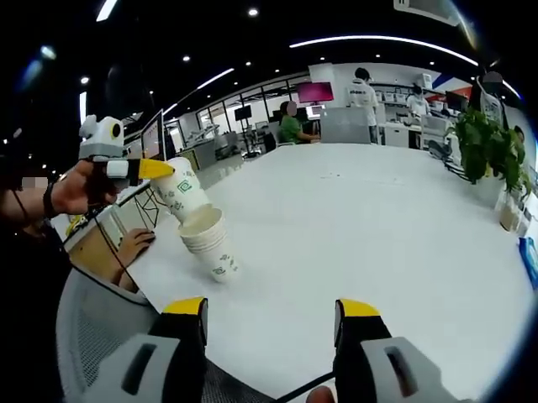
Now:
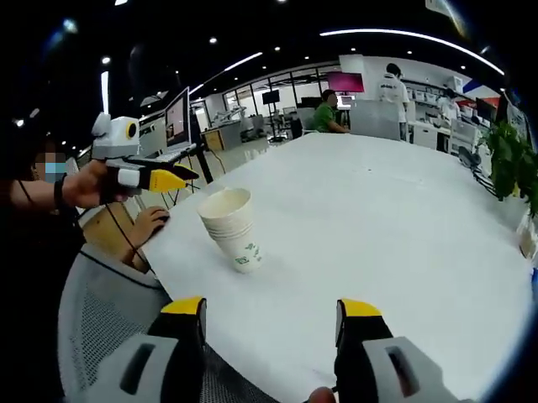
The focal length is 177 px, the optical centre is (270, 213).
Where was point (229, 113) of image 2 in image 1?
[203, 132]
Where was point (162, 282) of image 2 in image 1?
[149, 300]
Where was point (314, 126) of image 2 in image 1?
[286, 139]
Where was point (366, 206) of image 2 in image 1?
[337, 209]
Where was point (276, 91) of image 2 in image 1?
[248, 107]
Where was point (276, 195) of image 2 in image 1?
[250, 208]
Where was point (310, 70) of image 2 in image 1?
[281, 82]
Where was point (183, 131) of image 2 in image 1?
[159, 153]
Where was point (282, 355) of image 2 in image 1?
[268, 355]
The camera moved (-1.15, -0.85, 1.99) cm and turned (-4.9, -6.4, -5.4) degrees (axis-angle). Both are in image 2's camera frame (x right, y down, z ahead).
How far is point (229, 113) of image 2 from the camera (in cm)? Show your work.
Match in image 1: (203, 132)
Lens distortion: too large to triangulate
Estimated depth ≈ 453.2 cm
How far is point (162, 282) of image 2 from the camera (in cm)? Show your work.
Match in image 1: (149, 300)
Lens distortion: too large to triangulate
Estimated depth ≈ 27.2 cm
